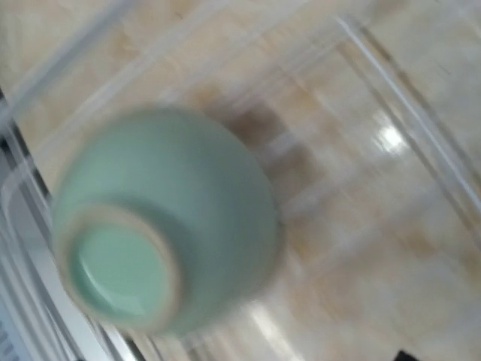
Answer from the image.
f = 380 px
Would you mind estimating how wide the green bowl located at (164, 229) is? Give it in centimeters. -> 10 cm.
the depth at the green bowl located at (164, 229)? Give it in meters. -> 0.14 m.
